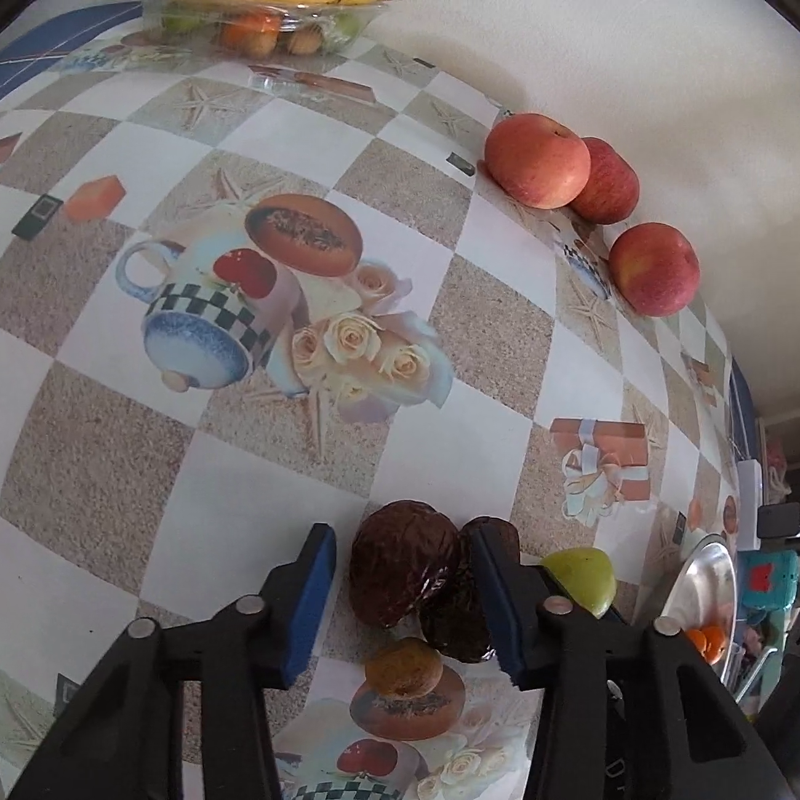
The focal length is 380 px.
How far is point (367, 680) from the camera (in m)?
0.12
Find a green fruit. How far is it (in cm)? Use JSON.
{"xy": [585, 570], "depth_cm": 13.8}
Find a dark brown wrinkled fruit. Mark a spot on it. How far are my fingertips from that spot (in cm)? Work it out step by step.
Where the fingertips would meet: pixel (398, 531), depth ≈ 13.1 cm
Dark brown wrinkled fruit: pixel (408, 548), depth ≈ 11.4 cm
Forward = object depth - fingertip depth = 11.4 - 13.1 = -1.7 cm
Right of the fingertips ≈ 0.3 cm
Down from the fingertips ≈ 0.1 cm
Total distance = √(forward² + right² + down²) = √((-1.7)² + 0.3² + 0.1²) = 1.7 cm
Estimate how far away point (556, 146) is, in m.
0.17
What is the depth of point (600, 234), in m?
0.27
